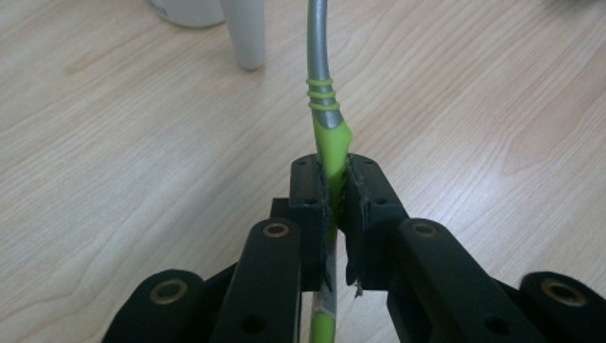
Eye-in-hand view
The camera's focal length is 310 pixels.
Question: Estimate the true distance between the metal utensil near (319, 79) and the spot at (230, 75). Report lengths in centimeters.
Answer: about 12 centimeters

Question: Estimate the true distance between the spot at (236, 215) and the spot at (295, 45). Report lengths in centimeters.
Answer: about 11 centimeters

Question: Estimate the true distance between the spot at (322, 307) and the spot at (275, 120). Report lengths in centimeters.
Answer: about 12 centimeters

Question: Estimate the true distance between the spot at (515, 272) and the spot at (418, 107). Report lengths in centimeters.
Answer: about 11 centimeters

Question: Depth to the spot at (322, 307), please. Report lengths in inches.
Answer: about 4 inches

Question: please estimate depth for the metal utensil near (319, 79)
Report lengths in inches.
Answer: about 3 inches

